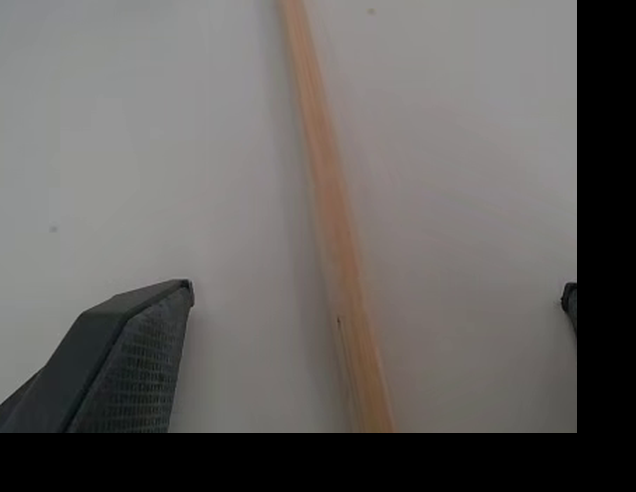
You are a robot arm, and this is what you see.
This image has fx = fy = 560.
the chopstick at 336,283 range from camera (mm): 103
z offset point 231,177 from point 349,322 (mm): 23
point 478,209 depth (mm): 110
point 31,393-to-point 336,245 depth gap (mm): 43
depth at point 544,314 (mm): 97
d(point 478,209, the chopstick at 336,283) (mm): 34
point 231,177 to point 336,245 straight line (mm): 30
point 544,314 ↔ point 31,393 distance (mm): 84
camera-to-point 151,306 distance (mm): 84
